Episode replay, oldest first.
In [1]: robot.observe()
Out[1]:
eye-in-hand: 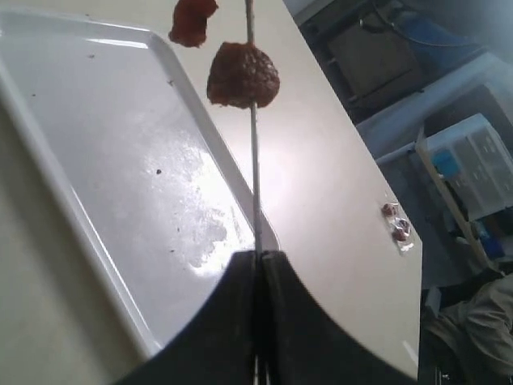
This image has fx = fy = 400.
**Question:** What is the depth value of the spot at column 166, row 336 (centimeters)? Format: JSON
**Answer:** {"answer_cm": 25.5}

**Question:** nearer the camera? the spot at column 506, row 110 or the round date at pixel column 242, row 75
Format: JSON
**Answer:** {"answer": "round date at pixel column 242, row 75"}

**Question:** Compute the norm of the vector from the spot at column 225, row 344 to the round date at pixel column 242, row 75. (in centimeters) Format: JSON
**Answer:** {"answer_cm": 8.3}

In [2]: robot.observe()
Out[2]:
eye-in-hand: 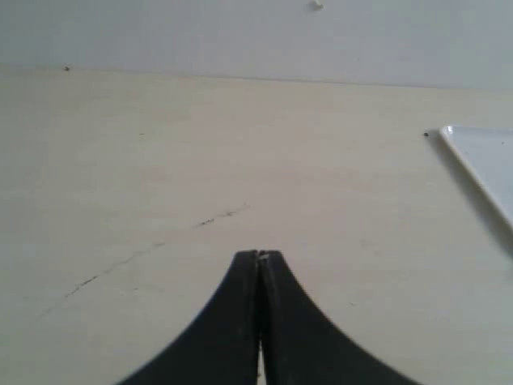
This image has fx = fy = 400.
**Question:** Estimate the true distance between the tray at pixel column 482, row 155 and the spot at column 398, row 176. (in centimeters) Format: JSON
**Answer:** {"answer_cm": 13.7}

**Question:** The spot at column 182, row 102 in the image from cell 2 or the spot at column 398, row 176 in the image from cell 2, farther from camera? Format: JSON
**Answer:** {"answer": "spot at column 182, row 102 in the image from cell 2"}

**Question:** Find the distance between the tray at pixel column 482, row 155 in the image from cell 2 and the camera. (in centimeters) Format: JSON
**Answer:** {"answer_cm": 51.8}

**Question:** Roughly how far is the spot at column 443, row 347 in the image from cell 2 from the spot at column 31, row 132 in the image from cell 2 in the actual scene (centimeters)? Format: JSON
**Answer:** {"answer_cm": 48.4}

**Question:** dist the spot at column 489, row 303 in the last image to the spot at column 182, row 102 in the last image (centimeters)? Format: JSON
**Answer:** {"answer_cm": 44.4}

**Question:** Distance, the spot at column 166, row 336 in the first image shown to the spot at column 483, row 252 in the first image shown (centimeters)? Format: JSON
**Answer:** {"answer_cm": 179.8}

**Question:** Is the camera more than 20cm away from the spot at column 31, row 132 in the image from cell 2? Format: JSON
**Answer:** {"answer": true}

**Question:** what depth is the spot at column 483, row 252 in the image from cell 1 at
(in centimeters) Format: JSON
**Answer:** {"answer_cm": 172.7}

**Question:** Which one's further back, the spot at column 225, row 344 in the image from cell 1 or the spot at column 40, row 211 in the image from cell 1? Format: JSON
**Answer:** {"answer": "spot at column 40, row 211 in the image from cell 1"}

